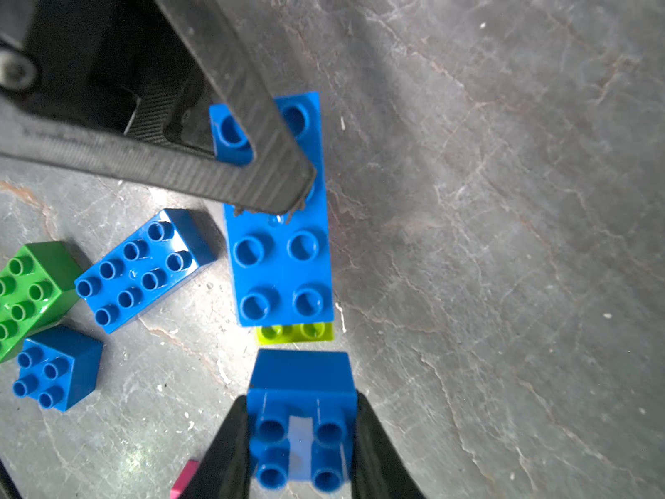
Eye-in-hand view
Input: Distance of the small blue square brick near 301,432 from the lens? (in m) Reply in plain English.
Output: Looking through the camera, the small blue square brick near 301,432 is about 0.082 m away.
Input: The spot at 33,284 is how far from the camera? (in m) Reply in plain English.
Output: Along the camera's viewing axis, the spot at 33,284 is 0.127 m out.
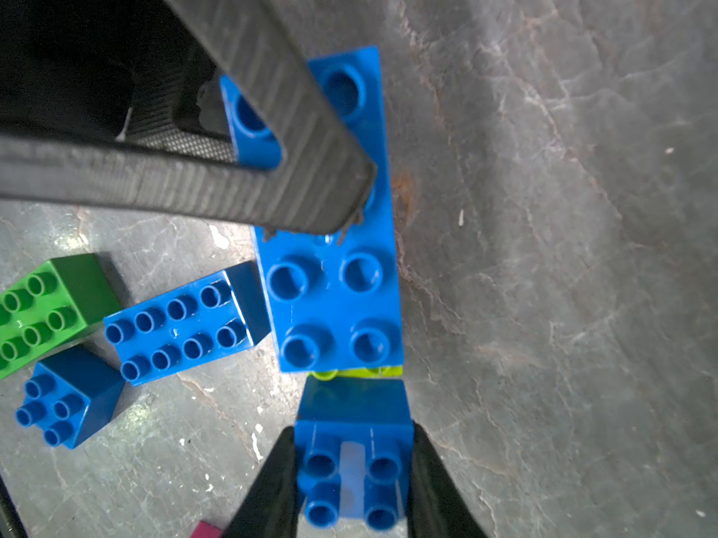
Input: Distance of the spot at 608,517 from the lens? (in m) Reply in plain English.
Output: Looking through the camera, the spot at 608,517 is about 0.132 m away.
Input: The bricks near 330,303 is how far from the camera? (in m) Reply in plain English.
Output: Along the camera's viewing axis, the bricks near 330,303 is 0.069 m out.
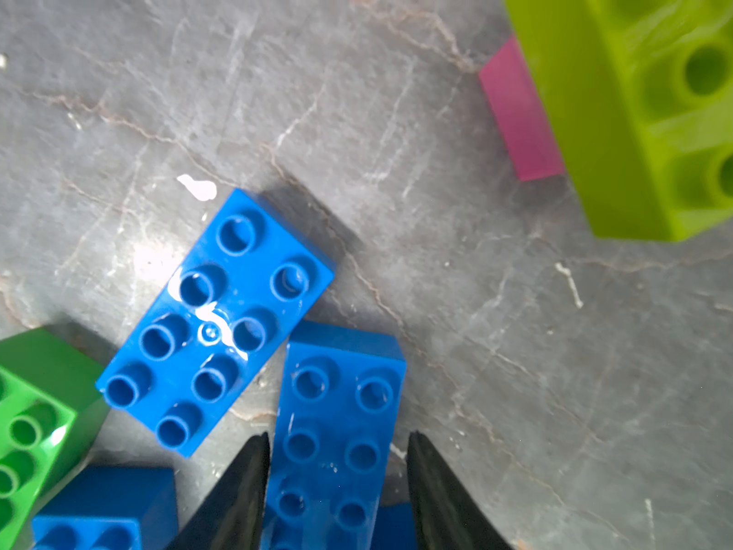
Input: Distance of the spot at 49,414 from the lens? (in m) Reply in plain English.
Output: Looking through the camera, the spot at 49,414 is about 0.076 m away.
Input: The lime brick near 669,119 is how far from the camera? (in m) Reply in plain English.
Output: Along the camera's viewing axis, the lime brick near 669,119 is 0.056 m out.
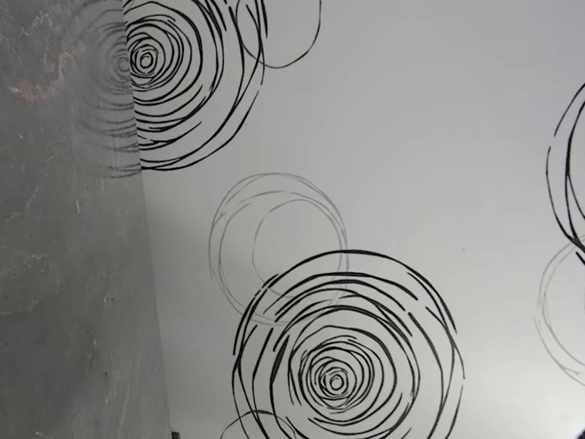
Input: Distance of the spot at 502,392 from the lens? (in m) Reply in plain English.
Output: Looking through the camera, the spot at 502,392 is about 0.783 m away.
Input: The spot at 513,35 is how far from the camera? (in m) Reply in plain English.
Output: Along the camera's viewing axis, the spot at 513,35 is 0.769 m out.
